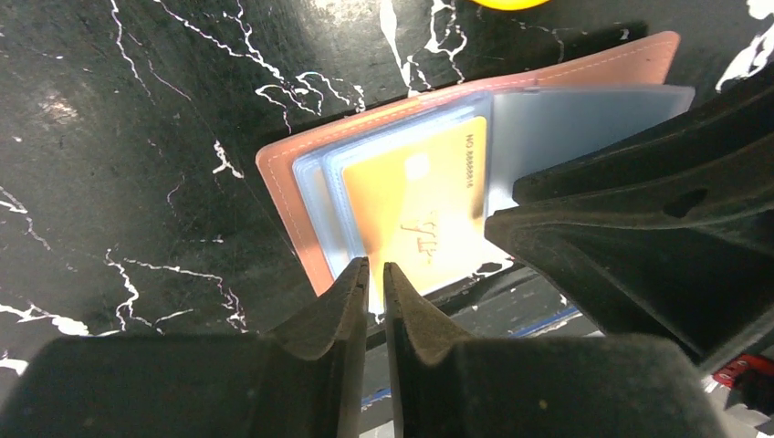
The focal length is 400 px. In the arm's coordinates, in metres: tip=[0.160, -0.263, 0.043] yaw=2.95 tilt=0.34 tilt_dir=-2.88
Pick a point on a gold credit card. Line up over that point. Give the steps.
Gold credit card: pixel (421, 210)
Where the gripper would land: (363, 245)
Gap right in the picture ≈ 0.024 m
Gap up in the picture ≈ 0.012 m
Picture right, in the arm's axes = (cos(yaw), sin(yaw)) = (cos(2.95), sin(2.95)) = (-0.982, 0.190)
Picture up, in the arm's axes = (-sin(yaw), cos(yaw)) = (-0.190, -0.982)
Move = gap right * picture right + gap up * picture up = 0.024 * (-0.982, 0.190) + 0.012 * (-0.190, -0.982) = (-0.026, -0.007) m
Goal = tip + move = (0.160, -0.263) + (-0.026, -0.007) = (0.134, -0.270) m
Distance to move = sqrt((-0.026)^2 + (-0.007)^2) = 0.027 m
Lined up before the move (within 0.02 m)? 0.027 >= 0.02, so no
